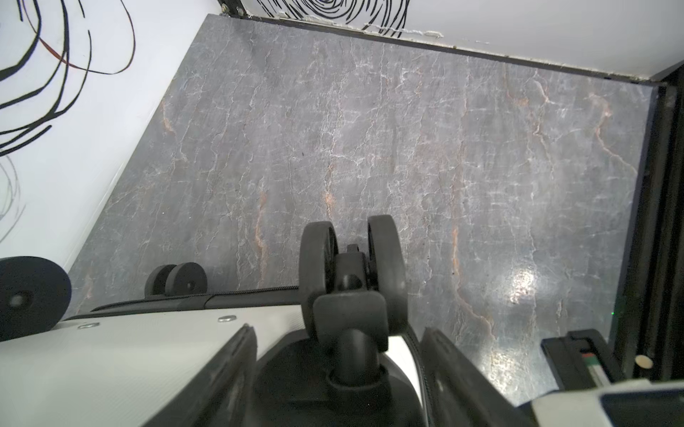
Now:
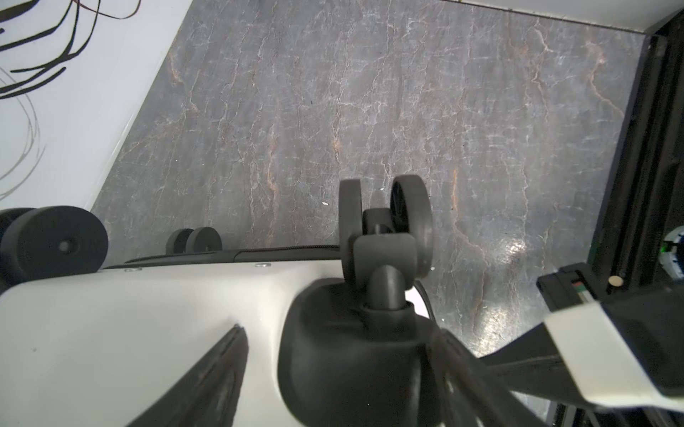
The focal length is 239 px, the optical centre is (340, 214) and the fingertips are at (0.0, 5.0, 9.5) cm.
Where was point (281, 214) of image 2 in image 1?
[268, 274]
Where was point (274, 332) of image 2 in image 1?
out of view
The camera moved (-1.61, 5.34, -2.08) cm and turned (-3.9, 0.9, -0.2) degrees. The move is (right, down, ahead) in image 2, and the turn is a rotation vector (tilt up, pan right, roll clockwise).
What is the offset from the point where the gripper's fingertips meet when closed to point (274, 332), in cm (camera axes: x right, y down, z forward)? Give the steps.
In image 1: out of view, so can't triangulate
Estimated depth ≈ 10.2 cm
Right of the camera ≈ -2.8 cm
Down from the camera ≈ 4.7 cm
From the fingertips = (right, down, depth) - fingertips = (-2.8, 4.7, 10.2) - (0.0, 5.0, 9.5) = (-2.8, -0.3, 0.7) cm
Between the fingers? maybe
